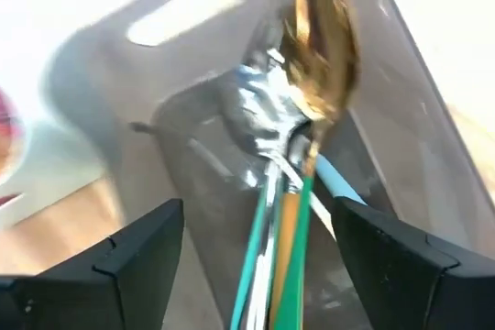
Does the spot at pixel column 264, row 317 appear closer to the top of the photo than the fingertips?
No
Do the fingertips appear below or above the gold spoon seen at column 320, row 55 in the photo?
Below
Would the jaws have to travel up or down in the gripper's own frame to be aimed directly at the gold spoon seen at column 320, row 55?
Up
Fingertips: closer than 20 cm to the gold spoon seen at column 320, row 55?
Yes
